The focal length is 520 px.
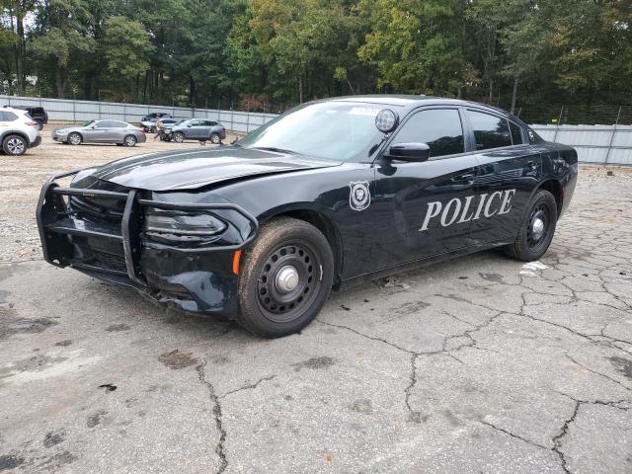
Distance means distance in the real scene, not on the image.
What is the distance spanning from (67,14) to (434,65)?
1294 inches

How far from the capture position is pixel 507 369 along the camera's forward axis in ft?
10.2

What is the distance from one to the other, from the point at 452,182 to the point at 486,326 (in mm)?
1212

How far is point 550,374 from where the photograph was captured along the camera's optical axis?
307 cm

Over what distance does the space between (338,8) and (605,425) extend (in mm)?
45898

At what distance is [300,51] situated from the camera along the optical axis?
148 feet

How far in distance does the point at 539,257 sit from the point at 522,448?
12.2ft

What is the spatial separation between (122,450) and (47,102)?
146 ft

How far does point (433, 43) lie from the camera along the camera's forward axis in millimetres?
35531

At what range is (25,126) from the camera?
15234 mm

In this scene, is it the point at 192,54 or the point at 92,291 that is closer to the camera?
the point at 92,291

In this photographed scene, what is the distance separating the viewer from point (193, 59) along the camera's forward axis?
5594cm

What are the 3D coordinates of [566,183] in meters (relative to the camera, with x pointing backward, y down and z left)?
(-5.71, -0.59, -2.76)

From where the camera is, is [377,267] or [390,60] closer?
[377,267]

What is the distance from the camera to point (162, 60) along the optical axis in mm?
55281

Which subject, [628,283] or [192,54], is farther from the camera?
[192,54]

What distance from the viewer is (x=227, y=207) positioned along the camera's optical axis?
114 inches

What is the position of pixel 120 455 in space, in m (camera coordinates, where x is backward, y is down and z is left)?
(-2.17, 0.92, 0.82)

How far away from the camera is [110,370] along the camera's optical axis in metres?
2.87

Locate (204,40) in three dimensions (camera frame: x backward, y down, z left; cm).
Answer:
(-5672, -2150, 1218)

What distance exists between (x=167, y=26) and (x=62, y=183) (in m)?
51.7

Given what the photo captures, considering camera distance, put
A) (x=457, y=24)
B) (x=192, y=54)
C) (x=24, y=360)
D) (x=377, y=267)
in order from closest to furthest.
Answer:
(x=24, y=360) → (x=377, y=267) → (x=457, y=24) → (x=192, y=54)

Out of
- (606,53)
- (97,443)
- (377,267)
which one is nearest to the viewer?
(97,443)
